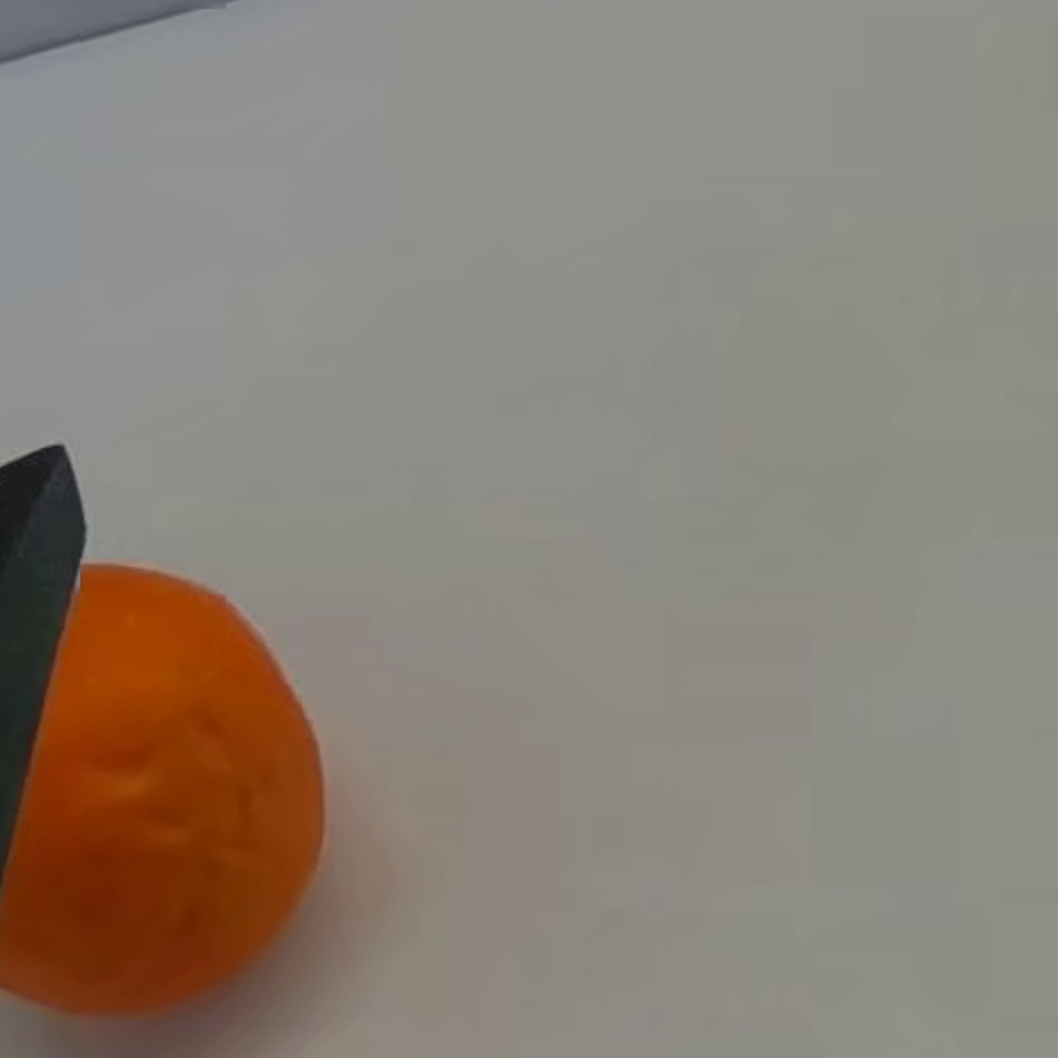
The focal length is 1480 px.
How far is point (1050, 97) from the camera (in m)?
0.442
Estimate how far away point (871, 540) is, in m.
0.328
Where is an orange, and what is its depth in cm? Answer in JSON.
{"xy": [161, 791], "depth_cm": 23.1}
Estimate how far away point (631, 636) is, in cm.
32.2
